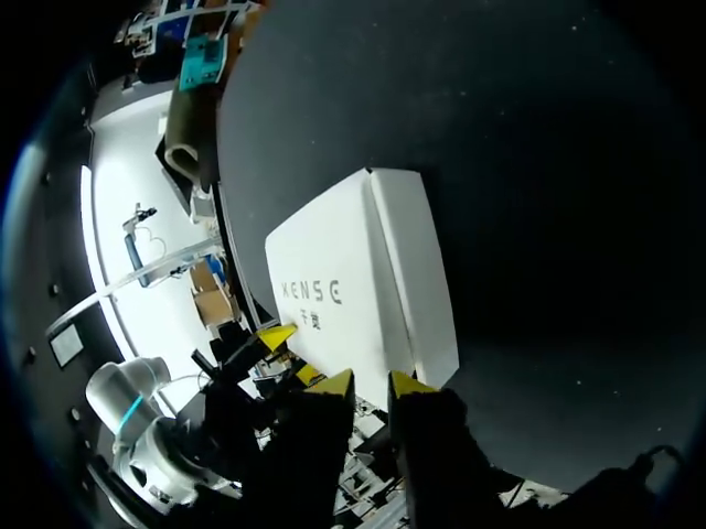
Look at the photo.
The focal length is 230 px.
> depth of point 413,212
About 12.3 centimetres.
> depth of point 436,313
About 13.4 centimetres.
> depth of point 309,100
About 17.6 centimetres.
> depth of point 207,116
About 116.2 centimetres.
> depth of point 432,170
About 12.2 centimetres.
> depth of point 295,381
About 23.9 centimetres.
